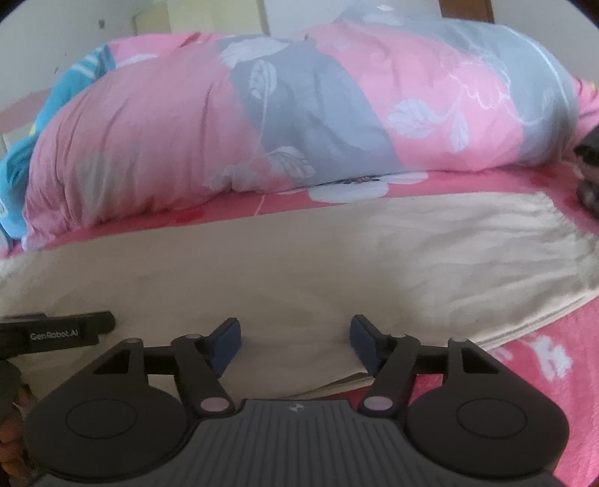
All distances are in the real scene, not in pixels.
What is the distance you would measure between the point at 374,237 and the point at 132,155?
322 millimetres

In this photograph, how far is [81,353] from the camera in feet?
0.502

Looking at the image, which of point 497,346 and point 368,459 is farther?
point 497,346

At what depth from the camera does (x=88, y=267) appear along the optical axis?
245 mm

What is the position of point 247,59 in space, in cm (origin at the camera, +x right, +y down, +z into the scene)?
(-6.4, -25.0, 28.8)

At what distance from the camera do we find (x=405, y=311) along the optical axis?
0.513ft

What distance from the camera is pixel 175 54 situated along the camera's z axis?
319mm

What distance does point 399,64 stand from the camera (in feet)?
0.906

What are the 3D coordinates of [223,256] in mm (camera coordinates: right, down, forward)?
(-64, -1, 236)

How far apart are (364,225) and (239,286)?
0.393 feet

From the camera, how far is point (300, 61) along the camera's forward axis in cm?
28.2

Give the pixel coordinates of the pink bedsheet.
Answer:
(543, 360)

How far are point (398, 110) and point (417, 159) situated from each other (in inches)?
2.90

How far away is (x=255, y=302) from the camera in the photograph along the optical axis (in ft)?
0.602

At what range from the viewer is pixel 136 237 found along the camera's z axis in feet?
0.956

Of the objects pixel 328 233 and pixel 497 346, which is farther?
pixel 328 233

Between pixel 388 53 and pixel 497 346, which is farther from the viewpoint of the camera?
pixel 388 53

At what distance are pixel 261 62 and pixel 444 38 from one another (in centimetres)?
30.0
